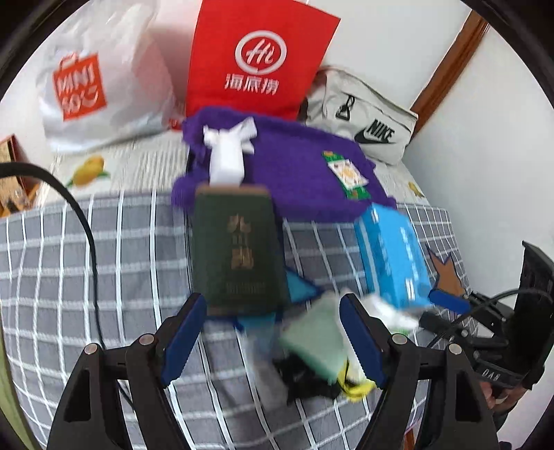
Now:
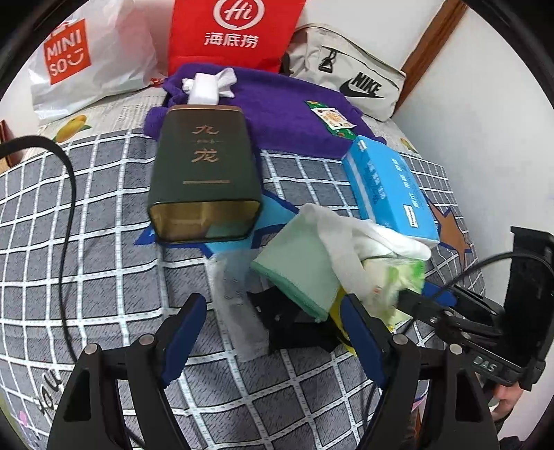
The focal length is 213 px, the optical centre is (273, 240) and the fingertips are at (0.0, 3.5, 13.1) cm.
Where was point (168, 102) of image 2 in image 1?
[192, 165]
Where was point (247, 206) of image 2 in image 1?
[274, 293]
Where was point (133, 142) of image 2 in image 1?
[159, 211]
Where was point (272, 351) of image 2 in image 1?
[289, 401]
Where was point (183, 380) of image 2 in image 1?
[223, 425]
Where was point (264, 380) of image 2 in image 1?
[282, 422]
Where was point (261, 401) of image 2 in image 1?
[280, 437]
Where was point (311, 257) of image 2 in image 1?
[327, 335]
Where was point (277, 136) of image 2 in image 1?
[297, 209]
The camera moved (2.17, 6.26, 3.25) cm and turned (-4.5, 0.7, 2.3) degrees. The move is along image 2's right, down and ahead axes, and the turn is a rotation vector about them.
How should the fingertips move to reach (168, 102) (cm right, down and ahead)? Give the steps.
In image 1: (192, 165)
Lens distortion: too large to triangulate
Depth: about 19.9 cm
Right of the camera: about -12.9 cm
Down from the camera: about -17.1 cm
From the fingertips = (right, down, depth) - fingertips = (-12.9, -17.1, 19.9) - (0.0, 3.5, 13.1) = (-12.9, -20.6, 6.8) cm
Is that point where the fingertips would close? no
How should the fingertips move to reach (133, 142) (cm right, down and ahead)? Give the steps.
In image 1: (159, 211)
Lens distortion: too large to triangulate
Depth: about 18.3 cm
Right of the camera: about -15.8 cm
Down from the camera: about -11.0 cm
From the fingertips = (right, down, depth) - fingertips = (-15.8, -11.0, 18.3) - (0.0, 3.5, 13.1) = (-15.8, -14.5, 5.2) cm
Is that point where the fingertips would close? no
